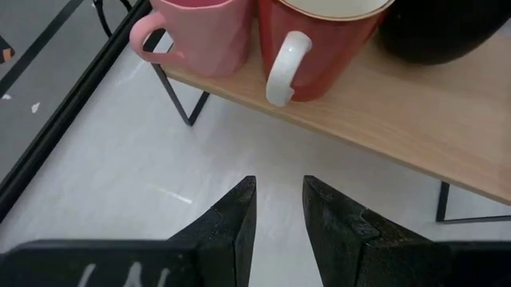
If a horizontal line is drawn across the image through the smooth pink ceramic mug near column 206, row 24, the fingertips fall below it.
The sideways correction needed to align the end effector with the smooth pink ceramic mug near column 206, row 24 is 4.8 cm left.
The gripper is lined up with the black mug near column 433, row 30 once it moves 13.7 cm right and 7.3 cm up.
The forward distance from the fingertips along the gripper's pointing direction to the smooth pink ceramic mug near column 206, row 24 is 11.2 cm.
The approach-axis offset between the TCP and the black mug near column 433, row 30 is 13.9 cm.
